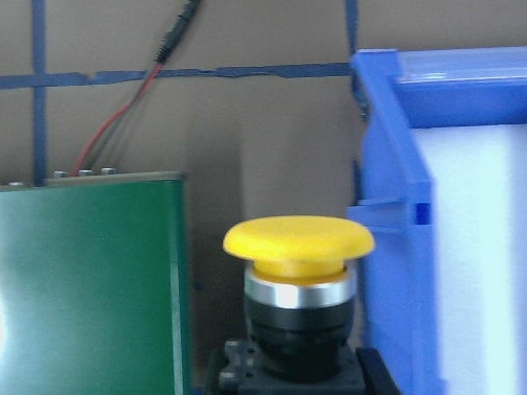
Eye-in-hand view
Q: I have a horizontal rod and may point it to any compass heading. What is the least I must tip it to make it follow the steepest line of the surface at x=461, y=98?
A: approx. 64°
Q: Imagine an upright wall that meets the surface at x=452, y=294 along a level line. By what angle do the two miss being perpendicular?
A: approx. 0°
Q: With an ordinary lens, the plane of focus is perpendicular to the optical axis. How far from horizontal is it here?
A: approx. 4°
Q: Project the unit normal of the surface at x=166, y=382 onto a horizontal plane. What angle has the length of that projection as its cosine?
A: approx. 86°
